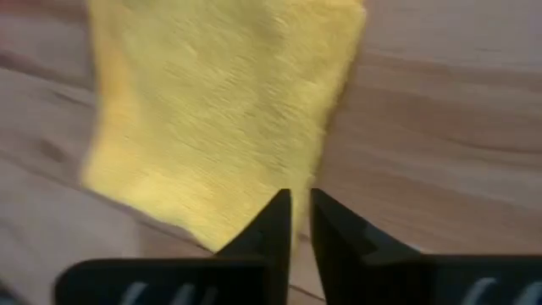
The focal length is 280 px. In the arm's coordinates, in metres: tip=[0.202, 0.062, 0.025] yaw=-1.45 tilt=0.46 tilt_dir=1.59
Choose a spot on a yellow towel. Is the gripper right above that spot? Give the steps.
Yellow towel: at (223, 69)
Where the gripper would land: (329, 169)
Gap right in the picture ~ -0.062 m
Gap up in the picture ~ 0.049 m
Picture right, in the arm's axes = (cos(yaw), sin(yaw)) = (cos(-1.45), sin(-1.45)) = (0.121, -0.993)
Picture up, in the arm's axes = (-sin(yaw), cos(yaw)) = (0.993, 0.121)
Move = gap right * picture right + gap up * picture up = -0.062 * (0.121, -0.993) + 0.049 * (0.993, 0.121) = (0.041, 0.067) m
Goal = tip + move = (0.202, 0.062) + (0.041, 0.067) = (0.243, 0.129) m
Distance to move = sqrt(0.041**2 + 0.067**2) = 0.079 m
Lined up (within 0.02 m)? 0.079 >= 0.02, so no
